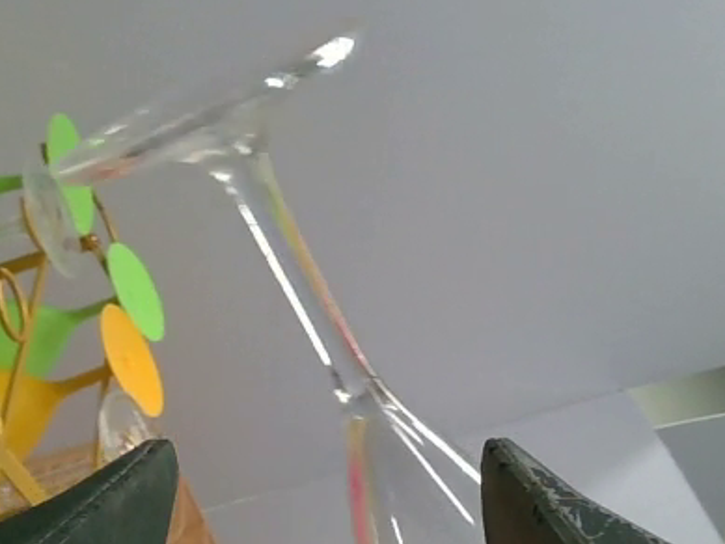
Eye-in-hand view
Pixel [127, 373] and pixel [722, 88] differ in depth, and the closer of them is pixel [127, 373].
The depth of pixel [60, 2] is 63 cm.
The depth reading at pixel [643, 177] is 86 cm.
